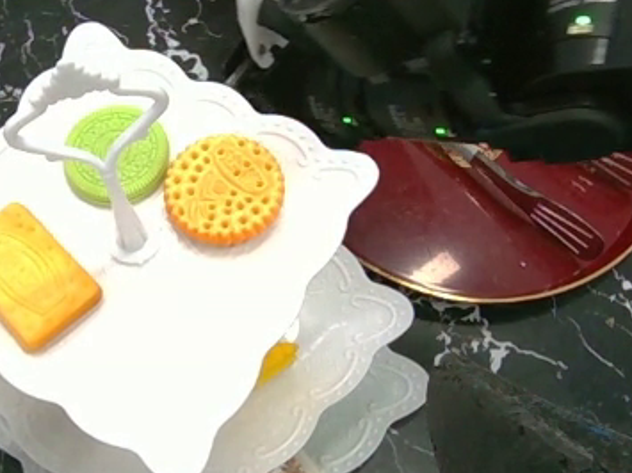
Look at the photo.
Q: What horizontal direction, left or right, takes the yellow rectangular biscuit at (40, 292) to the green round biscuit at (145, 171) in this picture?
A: Right
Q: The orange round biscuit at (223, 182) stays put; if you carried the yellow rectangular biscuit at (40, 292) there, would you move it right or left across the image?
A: Right
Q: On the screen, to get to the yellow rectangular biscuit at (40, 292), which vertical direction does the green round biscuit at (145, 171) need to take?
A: Down
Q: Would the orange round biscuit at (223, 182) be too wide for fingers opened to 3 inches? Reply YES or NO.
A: NO
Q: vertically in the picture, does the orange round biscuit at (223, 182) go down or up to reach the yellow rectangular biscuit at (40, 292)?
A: Down
